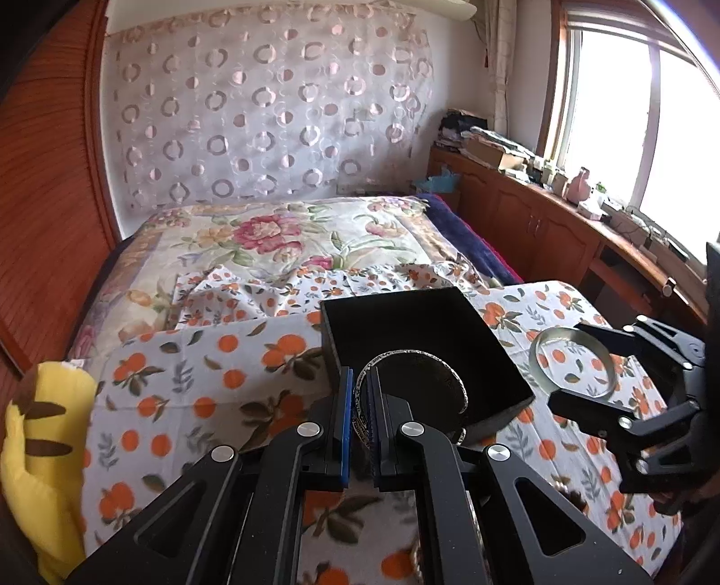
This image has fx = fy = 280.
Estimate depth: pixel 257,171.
165.5 centimetres

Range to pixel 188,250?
83.5 centimetres

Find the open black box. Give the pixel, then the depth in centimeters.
432,329, 25.2 centimetres

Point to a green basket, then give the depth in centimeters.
The camera can't see the green basket from here.

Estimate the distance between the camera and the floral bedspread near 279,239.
94.0 centimetres

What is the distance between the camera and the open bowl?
I'd need a view that shows the open bowl, and this one doesn't.

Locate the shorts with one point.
No shorts in view, so I can't say.

